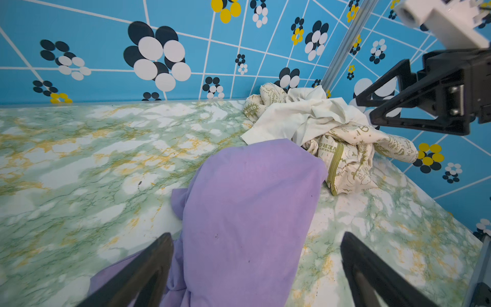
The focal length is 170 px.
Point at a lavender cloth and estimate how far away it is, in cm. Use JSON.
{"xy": [246, 206], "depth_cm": 30.0}
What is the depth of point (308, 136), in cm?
46.4
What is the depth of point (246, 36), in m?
0.555
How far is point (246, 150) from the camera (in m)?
0.368
